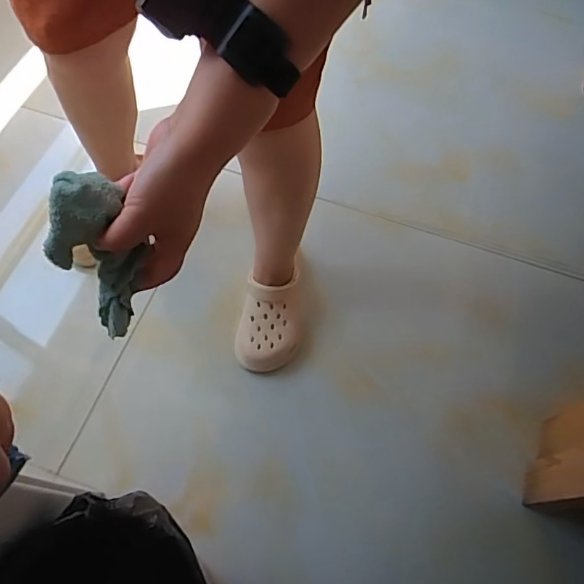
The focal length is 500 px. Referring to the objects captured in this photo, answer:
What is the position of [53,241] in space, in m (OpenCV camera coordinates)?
(-0.167, -0.035, 0.350)

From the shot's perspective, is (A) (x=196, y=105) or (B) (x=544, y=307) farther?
(B) (x=544, y=307)

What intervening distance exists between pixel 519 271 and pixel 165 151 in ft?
3.40

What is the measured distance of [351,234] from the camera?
141.8 centimetres

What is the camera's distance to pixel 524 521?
78.9 cm

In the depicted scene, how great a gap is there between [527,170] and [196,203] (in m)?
1.20

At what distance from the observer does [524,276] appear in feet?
3.80

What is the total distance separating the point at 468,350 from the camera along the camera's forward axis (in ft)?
3.64

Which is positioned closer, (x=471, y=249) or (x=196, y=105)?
(x=196, y=105)

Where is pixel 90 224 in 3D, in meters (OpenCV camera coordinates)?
(-0.145, -0.049, 0.360)

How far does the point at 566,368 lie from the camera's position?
0.92m

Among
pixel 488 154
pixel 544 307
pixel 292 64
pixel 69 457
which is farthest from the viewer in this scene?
pixel 488 154

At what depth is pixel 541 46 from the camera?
4.537 ft

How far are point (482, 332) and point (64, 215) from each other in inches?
38.79

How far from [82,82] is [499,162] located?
1.11 meters

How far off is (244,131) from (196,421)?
675 millimetres

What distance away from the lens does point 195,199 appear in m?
0.37

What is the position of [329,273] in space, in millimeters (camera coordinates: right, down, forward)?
(105, -53, 1388)

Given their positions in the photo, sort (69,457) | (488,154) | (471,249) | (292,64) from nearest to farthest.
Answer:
1. (292,64)
2. (69,457)
3. (471,249)
4. (488,154)

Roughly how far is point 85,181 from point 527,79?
4.639 feet

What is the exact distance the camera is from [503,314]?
43.85 inches

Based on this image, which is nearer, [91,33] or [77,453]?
[91,33]

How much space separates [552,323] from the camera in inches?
40.36
